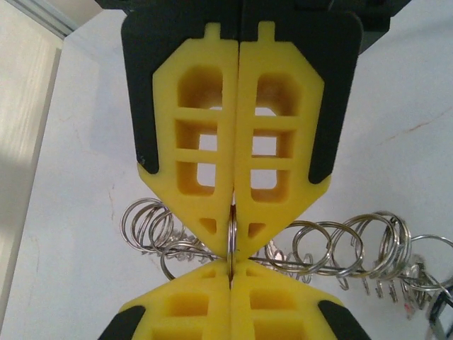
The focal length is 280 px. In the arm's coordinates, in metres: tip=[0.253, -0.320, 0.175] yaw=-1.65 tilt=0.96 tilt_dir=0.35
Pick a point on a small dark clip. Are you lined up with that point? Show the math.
Small dark clip: pixel (438, 312)
Spot straight below the gripper: (334, 277)
Offset right in the image ~ 0.062 m
Offset up in the image ~ -0.022 m
Image right, in the arm's axes = (cos(yaw), sin(yaw)) = (cos(-1.65), sin(-1.65)) = (-0.079, -0.997)
Image up, in the arm's axes = (-sin(yaw), cos(yaw)) = (0.997, -0.079)
Move = offset right * image right + offset up * image up = 0.062 * (-0.079, -0.997) + (-0.022) * (0.997, -0.079) = (-0.027, -0.060) m
Target = tip + move = (0.253, -0.320) + (-0.027, -0.060) = (0.226, -0.380) m
Length of the move = sqrt((-0.027)**2 + (-0.060)**2) = 0.066 m
Lined up (within 0.02 m)? 0.066 >= 0.02, so no
